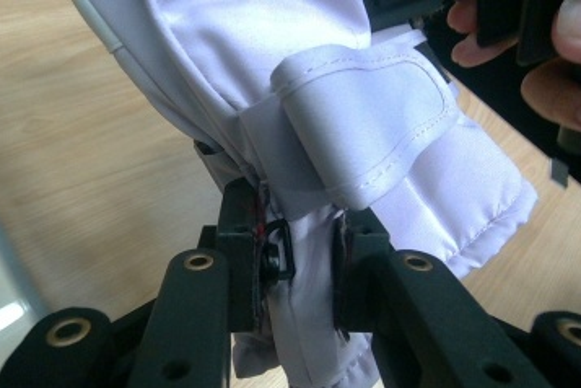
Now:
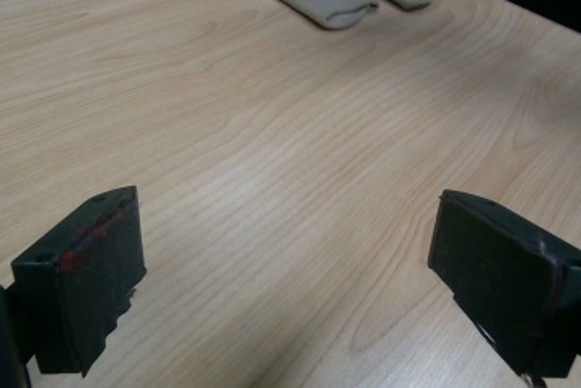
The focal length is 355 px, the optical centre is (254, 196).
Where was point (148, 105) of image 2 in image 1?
[207, 189]
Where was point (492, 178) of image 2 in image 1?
hidden
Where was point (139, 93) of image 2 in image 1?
[199, 177]
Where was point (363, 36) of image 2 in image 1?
hidden
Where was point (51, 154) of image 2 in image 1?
[141, 230]
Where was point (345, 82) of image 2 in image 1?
hidden
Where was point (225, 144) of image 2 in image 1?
hidden
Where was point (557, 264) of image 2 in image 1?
on the gripper
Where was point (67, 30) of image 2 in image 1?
[139, 104]
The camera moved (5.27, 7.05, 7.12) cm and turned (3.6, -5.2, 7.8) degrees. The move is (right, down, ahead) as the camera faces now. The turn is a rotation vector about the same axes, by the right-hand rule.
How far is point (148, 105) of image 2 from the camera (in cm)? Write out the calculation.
Match in image 1: (207, 189)
Lens distortion: small
Without the rotation = (207, 189) rotated by (-3.6, 5.2, -7.8) degrees = (240, 215)
Parallax in y = 215 - 105 = 110 px
Pixels from centre = 215 - 196 = 19 px
Depth = (focal length * move down - pixels from centre * move ahead) / parallax = (355 * 7.05 - 19 * 7.12) / 110 = (2502.75 - 135.28) / 110 = 2367.47 / 110 = 21.5 cm
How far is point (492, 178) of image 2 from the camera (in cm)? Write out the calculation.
Match in image 1: hidden, so can't triangulate
Depth ~ 21.1 cm
